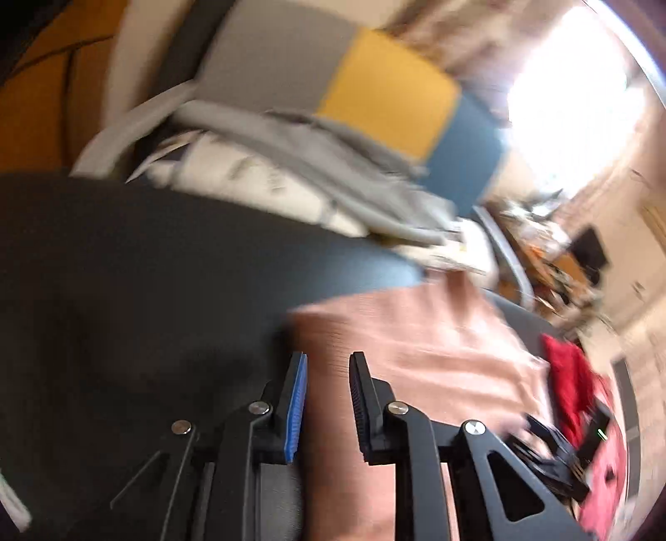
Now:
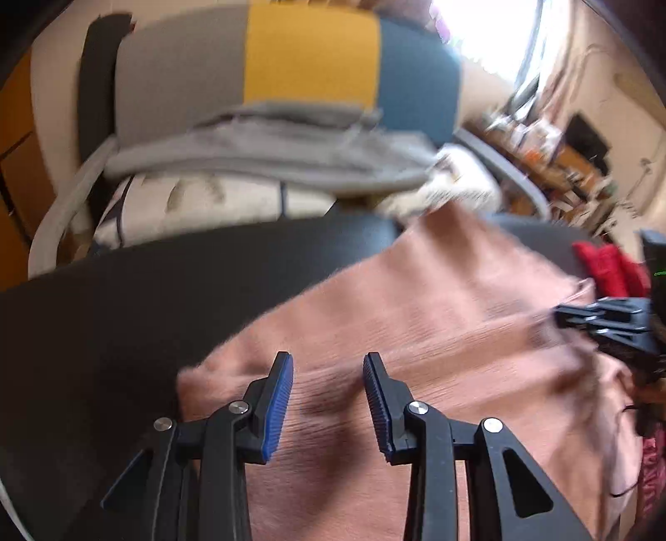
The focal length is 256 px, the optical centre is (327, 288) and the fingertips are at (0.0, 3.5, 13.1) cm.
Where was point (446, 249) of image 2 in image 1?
[447, 302]
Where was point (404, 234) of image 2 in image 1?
[420, 281]
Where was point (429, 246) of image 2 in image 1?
[436, 297]
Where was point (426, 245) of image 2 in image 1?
[434, 295]
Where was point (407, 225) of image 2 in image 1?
[424, 275]
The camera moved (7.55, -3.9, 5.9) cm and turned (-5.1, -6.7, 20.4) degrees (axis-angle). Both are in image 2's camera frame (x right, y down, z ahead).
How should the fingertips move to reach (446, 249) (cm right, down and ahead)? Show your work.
Same point in image 1: (447, 302)
Lens distortion: too large to triangulate
Depth ≈ 23.1 cm
Right of the camera ≈ 11.7 cm
Down from the camera ≈ -3.9 cm
Offset = (right, down, depth) − fingertips = (11.7, -3.9, 23.1) − (0.0, 3.5, 13.1) = (11.7, -7.4, 10.0) cm
Between the fingers? no
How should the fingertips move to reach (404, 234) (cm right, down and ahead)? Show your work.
Same point in image 1: (420, 281)
Lens distortion: too large to triangulate
Depth ≈ 22.3 cm
Right of the camera ≈ 7.0 cm
Down from the camera ≈ -4.9 cm
Offset = (right, down, depth) − fingertips = (7.0, -4.9, 22.3) − (0.0, 3.5, 13.1) = (7.0, -8.4, 9.2) cm
Between the fingers? no
